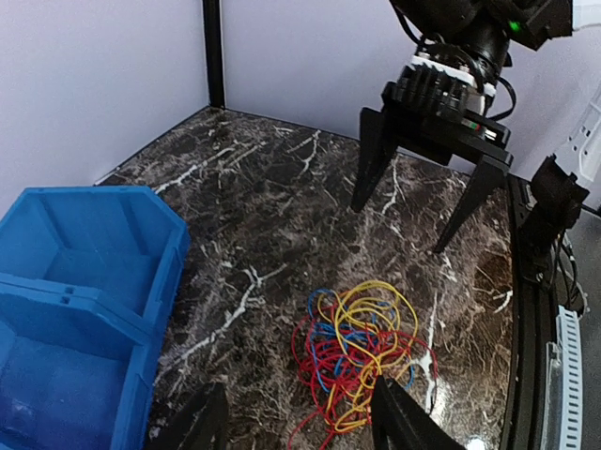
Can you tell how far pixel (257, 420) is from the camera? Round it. 27 centimetres.
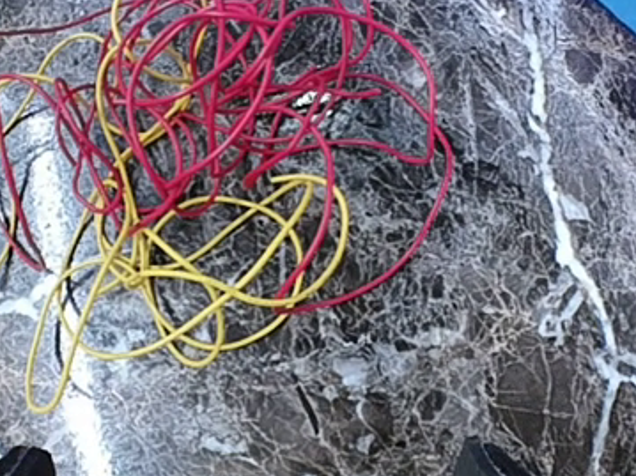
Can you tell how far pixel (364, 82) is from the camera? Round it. 22 centimetres.
